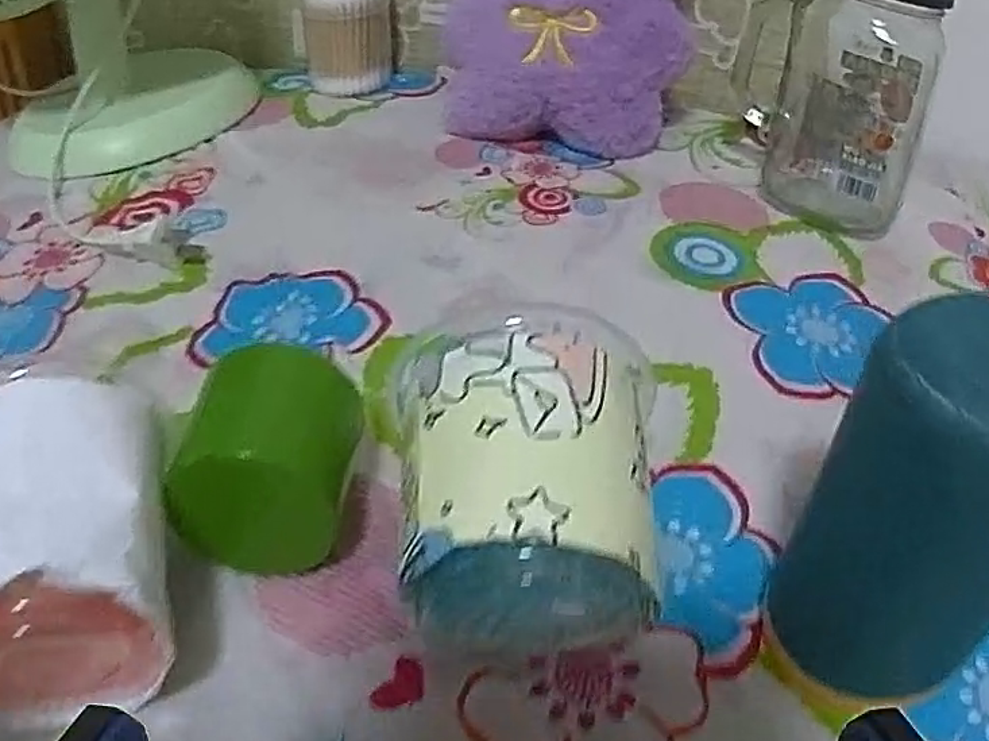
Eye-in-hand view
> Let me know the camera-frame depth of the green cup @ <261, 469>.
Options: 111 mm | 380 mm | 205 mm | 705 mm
205 mm
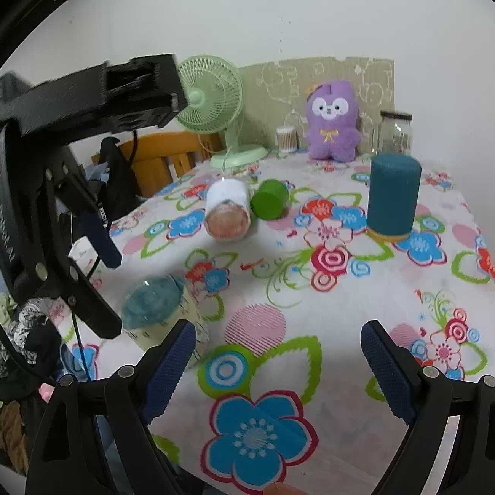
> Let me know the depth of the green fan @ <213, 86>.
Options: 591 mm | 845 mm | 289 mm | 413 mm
413 mm
